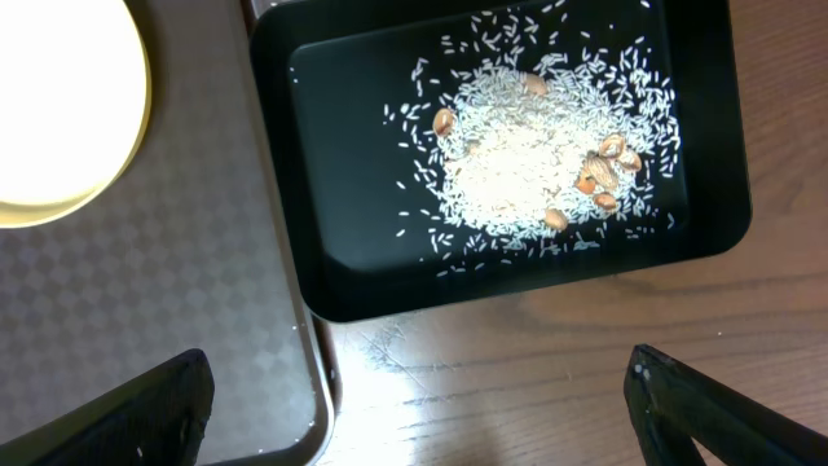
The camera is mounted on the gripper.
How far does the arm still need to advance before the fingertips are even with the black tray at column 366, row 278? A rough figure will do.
Approx. 7 in.
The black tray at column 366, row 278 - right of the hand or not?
No.
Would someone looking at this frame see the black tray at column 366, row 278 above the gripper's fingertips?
Yes.
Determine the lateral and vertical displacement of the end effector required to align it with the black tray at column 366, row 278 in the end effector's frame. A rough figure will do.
Left 1 in, then down 3 in.
